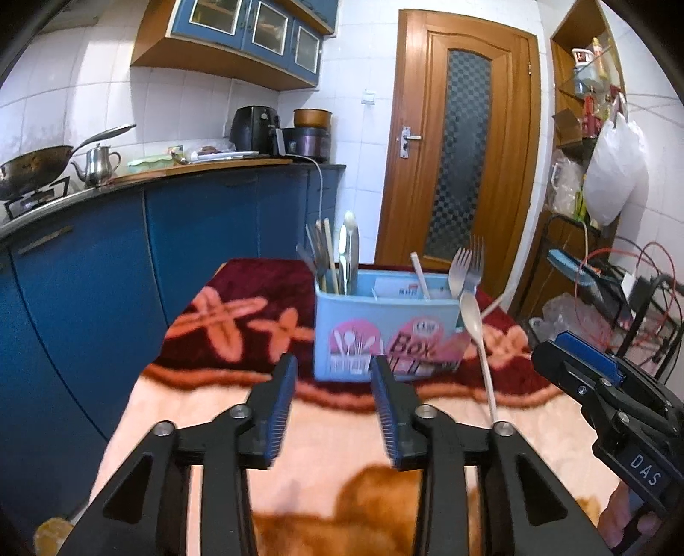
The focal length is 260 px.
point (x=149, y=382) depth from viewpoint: 232 mm
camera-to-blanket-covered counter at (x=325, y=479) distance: 178 mm
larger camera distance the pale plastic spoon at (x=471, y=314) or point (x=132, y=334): point (x=132, y=334)
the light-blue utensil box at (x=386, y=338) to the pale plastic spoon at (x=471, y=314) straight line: 105 mm
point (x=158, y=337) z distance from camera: 650 mm
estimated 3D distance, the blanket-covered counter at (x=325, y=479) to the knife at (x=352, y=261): 218 mm
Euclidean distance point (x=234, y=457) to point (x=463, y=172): 1524 mm
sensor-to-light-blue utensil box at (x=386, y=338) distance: 259 mm
